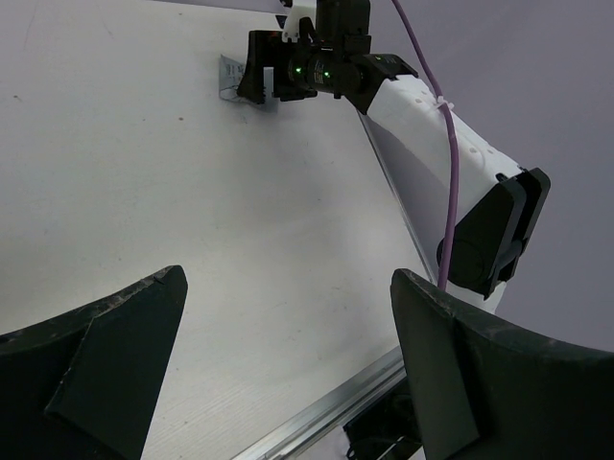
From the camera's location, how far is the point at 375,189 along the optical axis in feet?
2.517

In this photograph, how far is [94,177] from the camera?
0.493 m

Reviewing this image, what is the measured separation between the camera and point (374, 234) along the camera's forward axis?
730 millimetres

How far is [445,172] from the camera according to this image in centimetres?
41.2

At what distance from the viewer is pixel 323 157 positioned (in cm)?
71.7

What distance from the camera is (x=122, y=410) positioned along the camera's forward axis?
10.0cm

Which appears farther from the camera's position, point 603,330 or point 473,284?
point 603,330

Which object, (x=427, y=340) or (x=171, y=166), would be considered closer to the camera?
(x=427, y=340)

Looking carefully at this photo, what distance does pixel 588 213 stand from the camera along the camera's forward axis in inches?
22.87

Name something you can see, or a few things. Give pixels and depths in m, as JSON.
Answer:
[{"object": "packet", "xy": [228, 80], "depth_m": 0.648}]

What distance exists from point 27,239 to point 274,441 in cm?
40.9

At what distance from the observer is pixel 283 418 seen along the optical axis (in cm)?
53.5

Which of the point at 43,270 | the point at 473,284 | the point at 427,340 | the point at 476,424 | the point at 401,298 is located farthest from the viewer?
the point at 43,270

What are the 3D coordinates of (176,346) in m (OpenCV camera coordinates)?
(-0.161, 0.147, 0.488)

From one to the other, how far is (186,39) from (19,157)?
1.082ft

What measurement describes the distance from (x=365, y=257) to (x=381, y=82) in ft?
1.132

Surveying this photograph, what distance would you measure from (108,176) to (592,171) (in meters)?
0.701

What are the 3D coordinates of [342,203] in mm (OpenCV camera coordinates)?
(79, -56, 709)
